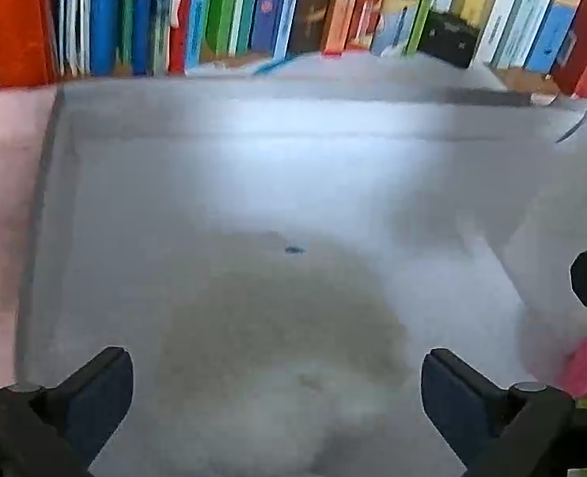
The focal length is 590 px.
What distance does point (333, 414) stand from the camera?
0.206 m

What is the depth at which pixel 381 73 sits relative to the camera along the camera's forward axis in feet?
1.219

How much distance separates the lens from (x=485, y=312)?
0.245m

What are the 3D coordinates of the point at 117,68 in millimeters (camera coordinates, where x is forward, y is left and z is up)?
(323, 102, 98)

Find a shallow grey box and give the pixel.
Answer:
(285, 158)

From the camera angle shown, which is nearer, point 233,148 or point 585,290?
point 585,290

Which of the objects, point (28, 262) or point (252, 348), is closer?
point (28, 262)

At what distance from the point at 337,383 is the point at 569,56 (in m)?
0.319

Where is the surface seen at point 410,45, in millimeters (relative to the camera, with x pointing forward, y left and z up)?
(385, -80, 132)

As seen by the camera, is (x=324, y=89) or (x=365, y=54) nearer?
(x=324, y=89)

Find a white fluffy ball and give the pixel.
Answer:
(285, 325)

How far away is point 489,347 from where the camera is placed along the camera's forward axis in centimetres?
23.4

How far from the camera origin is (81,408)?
105mm

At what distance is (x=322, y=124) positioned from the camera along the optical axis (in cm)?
29.5

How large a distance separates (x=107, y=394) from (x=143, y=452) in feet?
0.257

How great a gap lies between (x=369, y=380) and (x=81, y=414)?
133mm

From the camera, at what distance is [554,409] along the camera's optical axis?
90 millimetres

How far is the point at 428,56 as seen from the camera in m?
0.396
